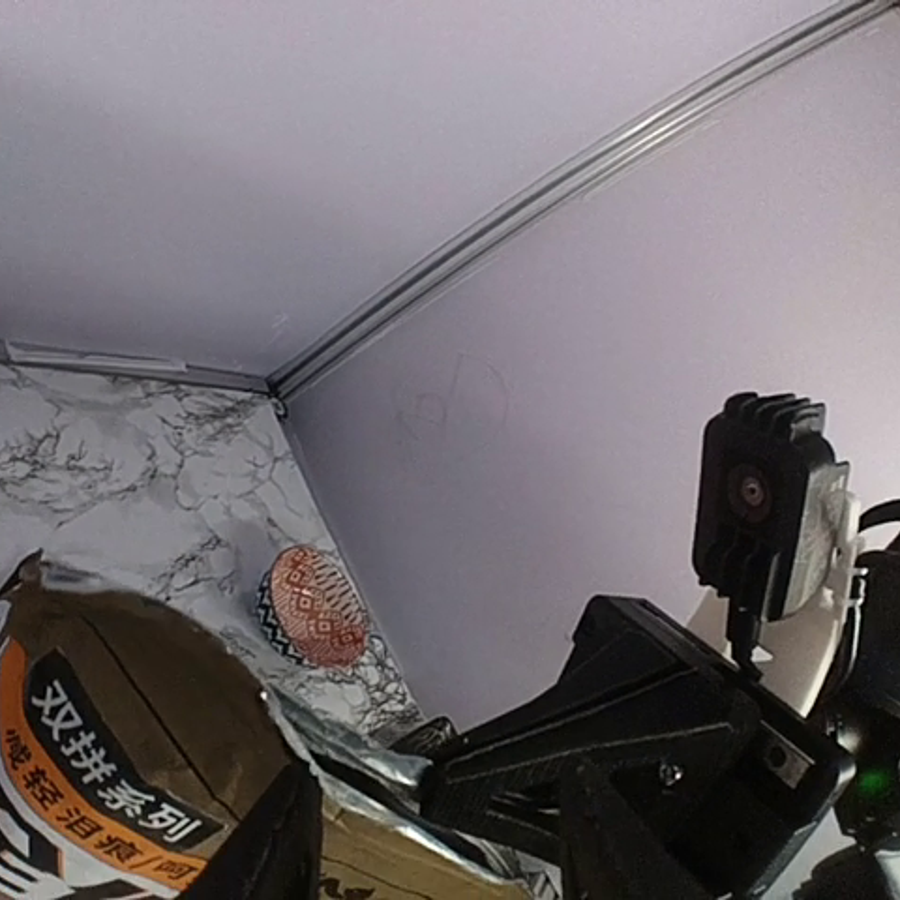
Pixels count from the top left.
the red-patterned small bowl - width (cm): 11.4
